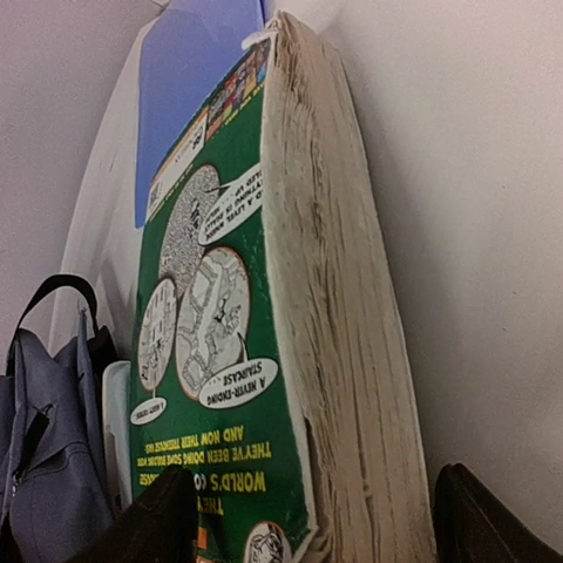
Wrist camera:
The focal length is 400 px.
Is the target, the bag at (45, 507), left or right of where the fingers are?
left
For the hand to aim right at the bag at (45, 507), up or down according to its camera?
down
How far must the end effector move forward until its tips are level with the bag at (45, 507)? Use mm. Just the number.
31
